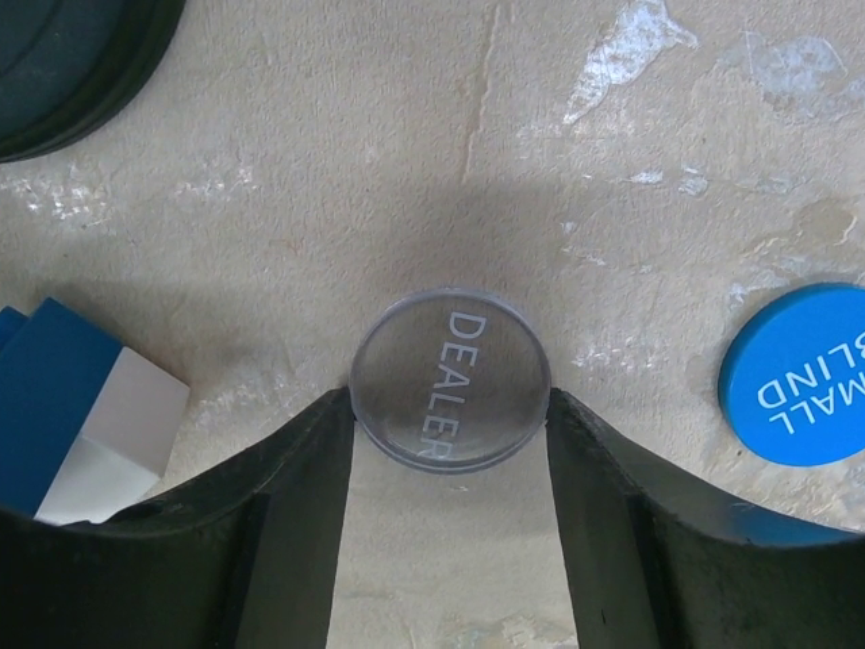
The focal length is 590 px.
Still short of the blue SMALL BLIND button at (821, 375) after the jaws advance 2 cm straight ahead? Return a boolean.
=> False
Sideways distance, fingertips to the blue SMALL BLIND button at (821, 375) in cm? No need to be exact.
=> right 9
